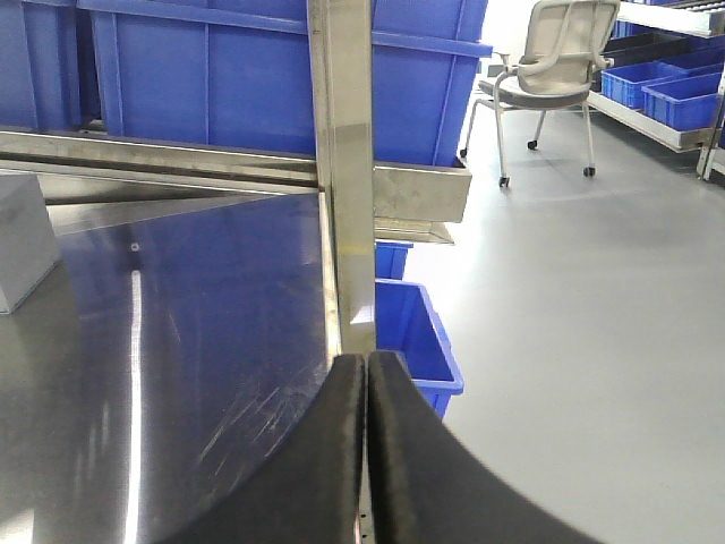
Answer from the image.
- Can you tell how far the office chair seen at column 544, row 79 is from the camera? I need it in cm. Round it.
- 271 centimetres
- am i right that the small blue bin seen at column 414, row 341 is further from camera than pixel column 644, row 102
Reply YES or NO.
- NO
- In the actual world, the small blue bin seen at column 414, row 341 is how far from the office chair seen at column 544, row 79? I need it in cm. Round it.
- 196 centimetres
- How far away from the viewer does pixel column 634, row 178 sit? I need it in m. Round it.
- 2.88 metres
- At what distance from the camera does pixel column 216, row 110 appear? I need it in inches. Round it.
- 27 inches
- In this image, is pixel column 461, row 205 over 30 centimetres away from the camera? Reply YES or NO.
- YES
